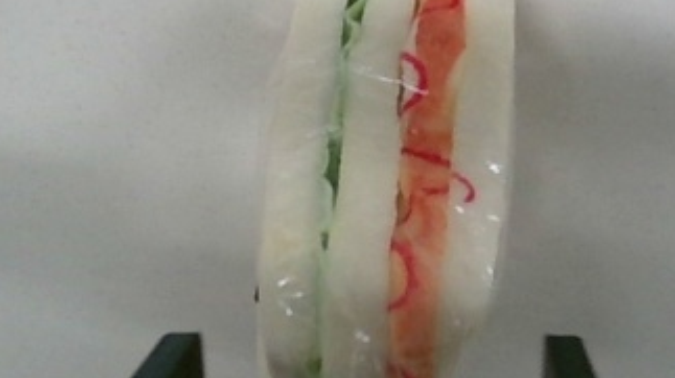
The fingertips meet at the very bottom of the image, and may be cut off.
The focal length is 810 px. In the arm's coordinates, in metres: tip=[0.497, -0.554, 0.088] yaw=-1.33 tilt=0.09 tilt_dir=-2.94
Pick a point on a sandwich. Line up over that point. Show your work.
Sandwich: at (391, 220)
Spot straight below the gripper: (378, 364)
Gap right in the picture: about 0.003 m
Gap up in the picture: about 0.030 m
Picture right, in the arm's axes = (cos(yaw), sin(yaw)) = (cos(-1.33), sin(-1.33)) = (0.238, -0.971)
Picture up, in the arm's axes = (-sin(yaw), cos(yaw)) = (0.971, 0.238)
Move = gap right * picture right + gap up * picture up = 0.003 * (0.238, -0.971) + 0.030 * (0.971, 0.238) = (0.030, 0.004) m
Goal = tip + move = (0.497, -0.554) + (0.030, 0.004) = (0.527, -0.550) m
Distance to move = sqrt(0.030^2 + 0.004^2) = 0.030 m
Lined up to begin with (within 0.02 m)? 0.030 >= 0.02, so no
